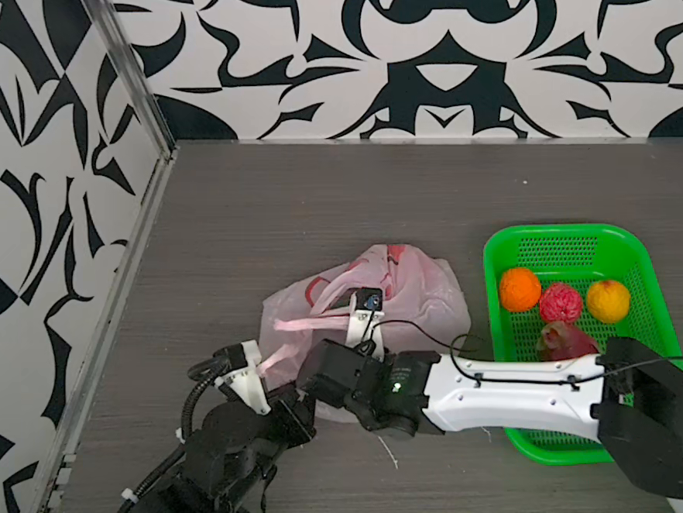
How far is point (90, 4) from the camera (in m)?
1.011
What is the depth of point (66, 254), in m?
0.950
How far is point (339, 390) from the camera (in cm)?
63.7
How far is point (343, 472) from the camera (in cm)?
83.4
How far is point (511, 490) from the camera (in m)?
0.810
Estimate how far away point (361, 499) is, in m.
0.807
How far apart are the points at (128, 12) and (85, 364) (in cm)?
61.9
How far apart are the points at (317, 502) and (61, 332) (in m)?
0.491
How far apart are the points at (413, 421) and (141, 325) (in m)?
0.618
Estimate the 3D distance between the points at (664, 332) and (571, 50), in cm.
54.6
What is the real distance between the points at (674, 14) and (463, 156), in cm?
47.8
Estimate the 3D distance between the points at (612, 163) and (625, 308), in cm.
42.7
